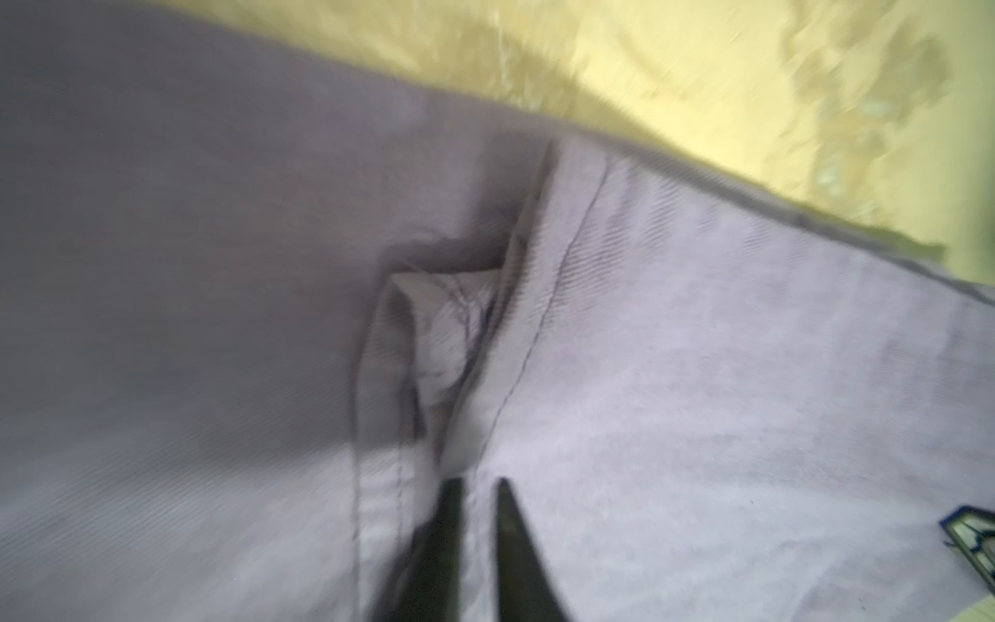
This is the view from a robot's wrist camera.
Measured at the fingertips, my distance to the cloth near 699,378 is 0.090 metres.
